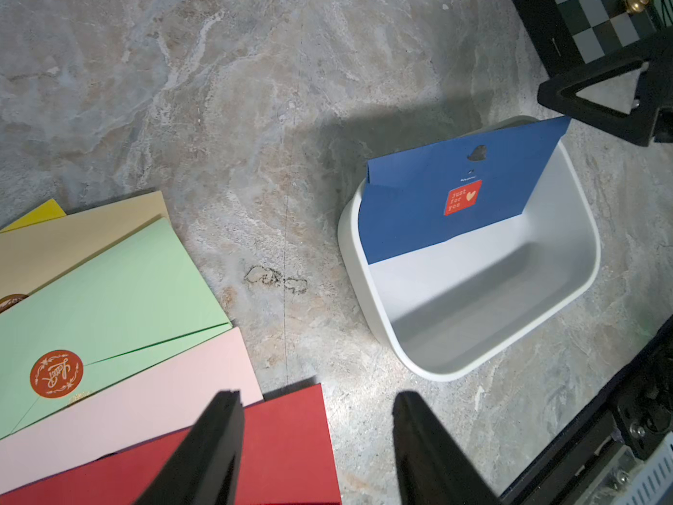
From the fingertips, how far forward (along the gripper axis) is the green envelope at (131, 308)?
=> 12.9 cm
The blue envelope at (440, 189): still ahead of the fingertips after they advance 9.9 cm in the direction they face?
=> Yes
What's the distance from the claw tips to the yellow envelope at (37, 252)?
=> 24.9 cm
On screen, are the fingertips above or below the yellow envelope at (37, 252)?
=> Below
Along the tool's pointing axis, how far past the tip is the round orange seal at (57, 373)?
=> 9.7 cm
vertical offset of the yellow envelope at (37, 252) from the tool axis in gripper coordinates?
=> Down: 3.8 cm
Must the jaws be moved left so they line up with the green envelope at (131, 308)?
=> Yes
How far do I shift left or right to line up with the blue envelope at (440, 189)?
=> Right: 10.5 cm
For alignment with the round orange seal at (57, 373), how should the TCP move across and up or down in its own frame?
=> Left: 18.4 cm and down: 10.6 cm
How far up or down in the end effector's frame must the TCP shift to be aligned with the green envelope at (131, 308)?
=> Down: 7.9 cm
